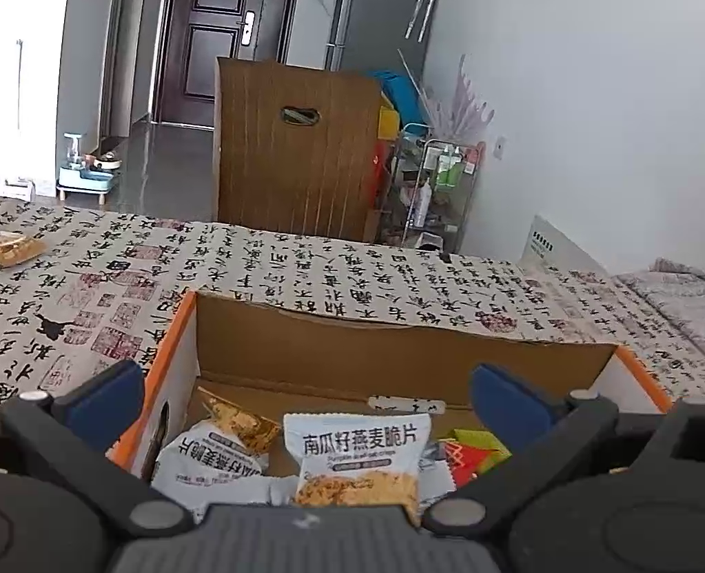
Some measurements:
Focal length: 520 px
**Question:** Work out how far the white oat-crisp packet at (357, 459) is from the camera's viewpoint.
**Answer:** 8.1 in

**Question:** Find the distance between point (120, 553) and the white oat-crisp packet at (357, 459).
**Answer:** 6.3 in

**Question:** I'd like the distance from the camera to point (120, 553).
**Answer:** 2.1 in

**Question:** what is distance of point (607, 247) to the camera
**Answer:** 48.7 in

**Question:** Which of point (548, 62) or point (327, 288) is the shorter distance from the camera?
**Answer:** Point (327, 288)

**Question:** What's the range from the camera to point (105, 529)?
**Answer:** 2.1 in

